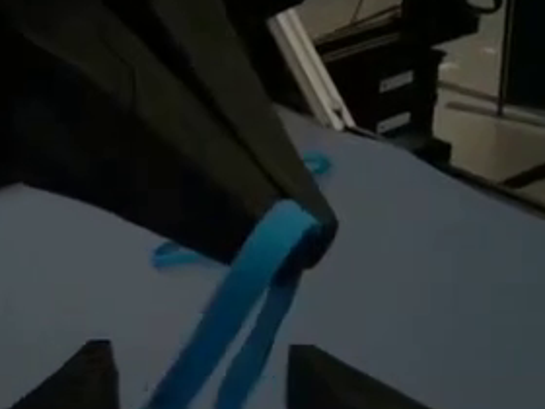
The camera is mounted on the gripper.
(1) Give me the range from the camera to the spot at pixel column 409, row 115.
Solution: 75.2 centimetres
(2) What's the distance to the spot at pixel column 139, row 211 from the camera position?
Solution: 10.5 centimetres
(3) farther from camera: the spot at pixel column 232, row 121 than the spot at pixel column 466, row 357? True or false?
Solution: false
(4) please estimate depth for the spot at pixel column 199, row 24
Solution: 11.6 centimetres
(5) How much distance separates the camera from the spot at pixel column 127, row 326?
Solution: 34.6 centimetres
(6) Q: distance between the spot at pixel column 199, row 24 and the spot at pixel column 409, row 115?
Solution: 65.9 centimetres
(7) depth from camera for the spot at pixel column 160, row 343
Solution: 33.2 centimetres
